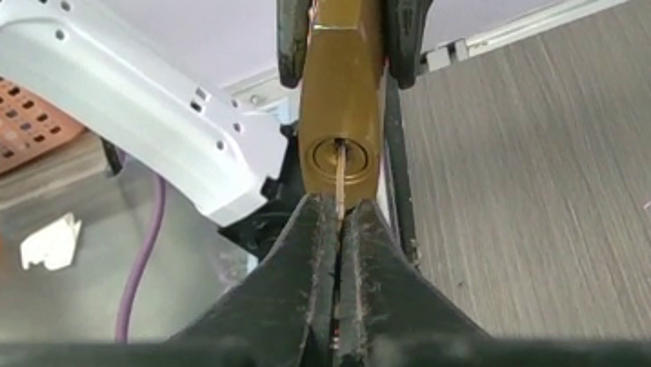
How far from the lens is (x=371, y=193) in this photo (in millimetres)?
175

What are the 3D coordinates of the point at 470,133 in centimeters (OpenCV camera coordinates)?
(12.2, -4.3, 65.6)

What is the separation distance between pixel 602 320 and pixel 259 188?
0.23m

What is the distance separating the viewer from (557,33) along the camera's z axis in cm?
68.6

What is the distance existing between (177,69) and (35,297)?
39.9 cm

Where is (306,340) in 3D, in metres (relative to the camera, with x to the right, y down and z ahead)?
(-0.002, 0.016, 0.081)

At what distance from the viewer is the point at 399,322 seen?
0.09 meters

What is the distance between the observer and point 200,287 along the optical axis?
678mm

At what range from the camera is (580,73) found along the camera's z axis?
0.64 meters

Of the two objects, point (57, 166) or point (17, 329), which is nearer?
point (17, 329)

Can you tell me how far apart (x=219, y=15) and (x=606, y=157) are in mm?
410

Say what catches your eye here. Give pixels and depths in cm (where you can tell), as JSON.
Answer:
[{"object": "padlock", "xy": [344, 55], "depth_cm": 14.9}, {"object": "thin key", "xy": [339, 193]}]

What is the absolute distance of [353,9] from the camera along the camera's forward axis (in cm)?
14.8

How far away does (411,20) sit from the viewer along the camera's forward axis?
0.573 ft

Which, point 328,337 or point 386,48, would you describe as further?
point 386,48

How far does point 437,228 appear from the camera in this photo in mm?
609

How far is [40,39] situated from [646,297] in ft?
1.28

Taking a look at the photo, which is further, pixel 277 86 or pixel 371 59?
pixel 277 86
